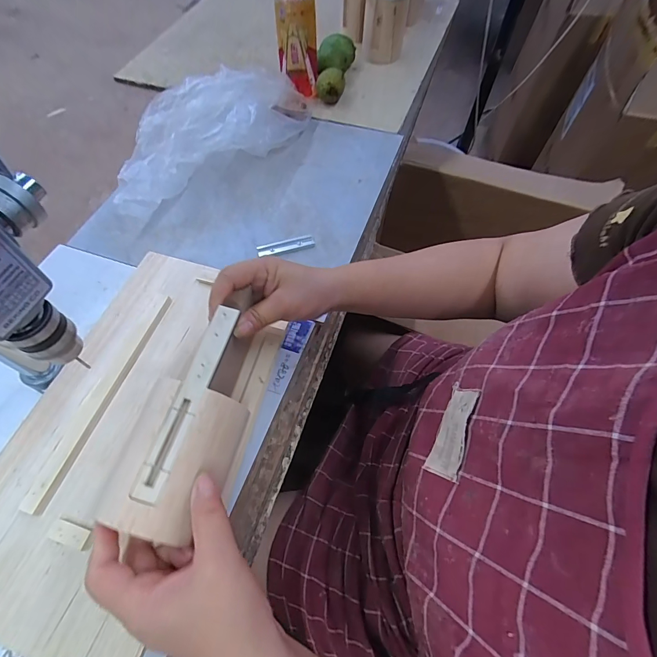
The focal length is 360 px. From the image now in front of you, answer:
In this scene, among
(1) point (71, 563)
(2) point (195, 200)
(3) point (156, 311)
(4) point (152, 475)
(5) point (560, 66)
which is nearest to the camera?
(4) point (152, 475)

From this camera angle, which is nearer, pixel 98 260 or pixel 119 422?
pixel 119 422

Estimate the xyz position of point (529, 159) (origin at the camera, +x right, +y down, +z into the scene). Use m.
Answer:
(0.759, -0.635, 1.451)

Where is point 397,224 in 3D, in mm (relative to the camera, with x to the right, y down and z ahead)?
(163, -248, 901)

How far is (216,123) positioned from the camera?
0.510m

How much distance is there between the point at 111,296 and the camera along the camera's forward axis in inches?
18.30

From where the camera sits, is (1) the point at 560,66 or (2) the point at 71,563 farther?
(1) the point at 560,66

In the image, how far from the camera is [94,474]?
1.029 feet

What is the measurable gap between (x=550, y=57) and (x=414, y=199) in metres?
0.687

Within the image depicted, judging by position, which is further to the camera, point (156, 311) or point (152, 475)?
point (156, 311)

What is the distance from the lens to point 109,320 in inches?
15.81

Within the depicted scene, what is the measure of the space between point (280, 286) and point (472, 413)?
178 mm

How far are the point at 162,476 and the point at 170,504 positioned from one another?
19mm

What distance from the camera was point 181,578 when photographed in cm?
18.9

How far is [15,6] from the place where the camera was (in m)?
0.883

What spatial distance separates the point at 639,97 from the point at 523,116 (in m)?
0.501

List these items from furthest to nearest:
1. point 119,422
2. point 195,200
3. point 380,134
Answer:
point 380,134, point 195,200, point 119,422

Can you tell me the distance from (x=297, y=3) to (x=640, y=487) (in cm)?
73.2

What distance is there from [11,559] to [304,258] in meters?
0.434

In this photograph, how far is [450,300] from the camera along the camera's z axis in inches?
13.96

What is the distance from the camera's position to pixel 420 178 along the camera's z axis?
2.572 feet

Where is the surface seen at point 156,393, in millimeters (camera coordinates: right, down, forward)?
(-127, 49, 256)

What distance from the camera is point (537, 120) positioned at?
1.304 meters
